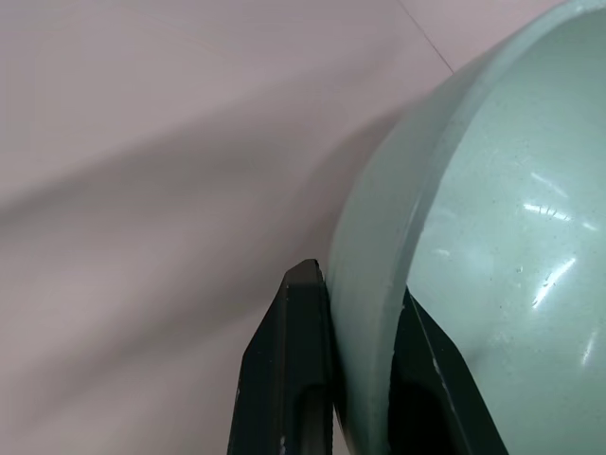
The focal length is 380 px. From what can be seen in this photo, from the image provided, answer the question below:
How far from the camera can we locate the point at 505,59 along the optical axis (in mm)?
57

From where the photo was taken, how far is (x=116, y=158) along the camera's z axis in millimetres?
120

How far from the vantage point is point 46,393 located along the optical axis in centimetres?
9.8

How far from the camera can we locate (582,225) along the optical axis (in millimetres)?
137

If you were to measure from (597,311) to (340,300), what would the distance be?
0.131m

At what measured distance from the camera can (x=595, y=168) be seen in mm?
128

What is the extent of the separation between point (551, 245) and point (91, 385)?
16.0 centimetres

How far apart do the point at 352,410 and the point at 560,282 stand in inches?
4.72

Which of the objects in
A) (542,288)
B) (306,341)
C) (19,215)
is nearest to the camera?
(306,341)

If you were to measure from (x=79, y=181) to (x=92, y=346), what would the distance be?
0.050 m

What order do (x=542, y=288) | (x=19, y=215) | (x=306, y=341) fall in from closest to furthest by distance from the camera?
(x=306, y=341) < (x=19, y=215) < (x=542, y=288)

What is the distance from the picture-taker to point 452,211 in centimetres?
12.4

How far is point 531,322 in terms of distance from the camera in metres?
0.139

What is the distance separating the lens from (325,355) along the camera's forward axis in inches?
2.40

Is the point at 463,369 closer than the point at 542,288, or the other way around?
the point at 463,369

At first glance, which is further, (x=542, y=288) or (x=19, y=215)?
(x=542, y=288)

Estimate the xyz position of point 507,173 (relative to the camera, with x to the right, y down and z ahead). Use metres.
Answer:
(0.071, -0.018, 0.126)

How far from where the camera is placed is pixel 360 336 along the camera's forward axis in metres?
0.062

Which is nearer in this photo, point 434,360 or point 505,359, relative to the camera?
point 434,360

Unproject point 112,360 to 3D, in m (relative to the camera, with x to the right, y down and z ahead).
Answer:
(-0.053, 0.038, 0.105)

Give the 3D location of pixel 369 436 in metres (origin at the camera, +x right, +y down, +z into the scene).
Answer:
(0.012, 0.034, 0.061)

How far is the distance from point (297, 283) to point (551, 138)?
0.104m

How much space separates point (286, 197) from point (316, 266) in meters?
0.053
